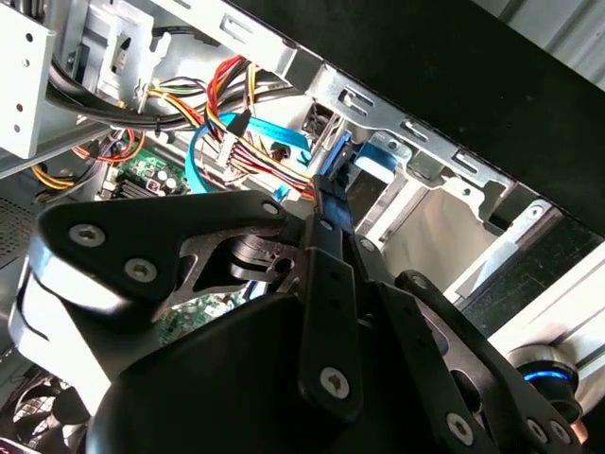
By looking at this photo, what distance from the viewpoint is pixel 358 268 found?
119 millimetres

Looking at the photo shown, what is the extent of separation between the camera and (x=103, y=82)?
0.816 feet

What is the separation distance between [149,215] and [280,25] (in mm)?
73

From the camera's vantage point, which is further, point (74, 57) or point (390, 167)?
point (74, 57)

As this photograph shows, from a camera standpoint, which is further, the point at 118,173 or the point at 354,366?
the point at 118,173

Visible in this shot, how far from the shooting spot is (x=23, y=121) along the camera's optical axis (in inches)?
6.21

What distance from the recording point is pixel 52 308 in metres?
0.072

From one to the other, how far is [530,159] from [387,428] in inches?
4.03

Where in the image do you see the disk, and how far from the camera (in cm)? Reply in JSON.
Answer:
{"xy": [334, 165], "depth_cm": 16.2}

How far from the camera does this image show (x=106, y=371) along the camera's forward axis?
0.213 feet

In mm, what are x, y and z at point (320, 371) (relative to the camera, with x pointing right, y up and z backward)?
(4, -26, -67)

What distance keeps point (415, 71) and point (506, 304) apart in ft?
0.330

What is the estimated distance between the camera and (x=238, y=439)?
0.058 meters

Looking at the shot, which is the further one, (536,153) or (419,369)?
(536,153)

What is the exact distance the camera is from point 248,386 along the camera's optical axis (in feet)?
0.217

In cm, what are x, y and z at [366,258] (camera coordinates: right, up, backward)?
(2.2, -1.1, -12.6)

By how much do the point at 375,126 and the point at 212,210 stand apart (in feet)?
0.221

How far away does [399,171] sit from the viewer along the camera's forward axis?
15.2cm
